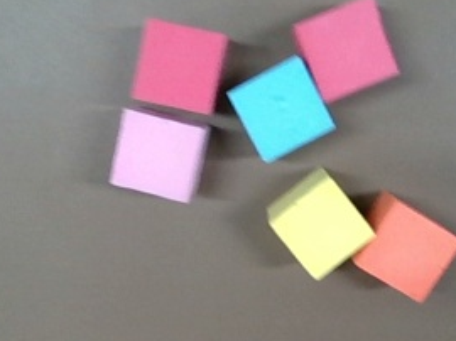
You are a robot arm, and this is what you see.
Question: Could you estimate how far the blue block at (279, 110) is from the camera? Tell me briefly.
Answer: Somewhere near 488 mm.

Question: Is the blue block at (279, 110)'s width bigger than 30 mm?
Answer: Yep.

